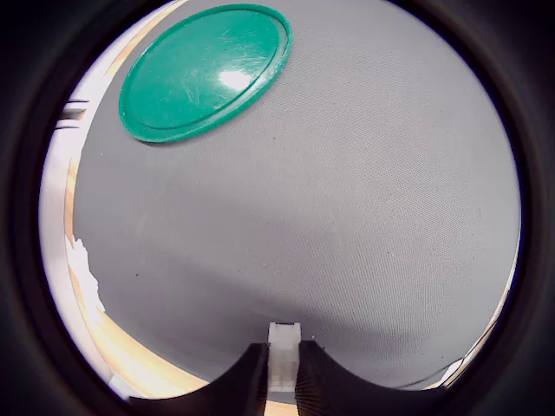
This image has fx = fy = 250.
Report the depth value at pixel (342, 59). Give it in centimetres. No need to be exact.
7 centimetres.
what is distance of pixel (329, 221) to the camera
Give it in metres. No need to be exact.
0.08 metres.
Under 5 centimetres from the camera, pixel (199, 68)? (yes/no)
No.
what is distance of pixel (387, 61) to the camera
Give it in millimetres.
70 millimetres.
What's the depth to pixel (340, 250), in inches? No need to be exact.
3 inches.
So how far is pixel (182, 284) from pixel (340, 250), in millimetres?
62 millimetres.
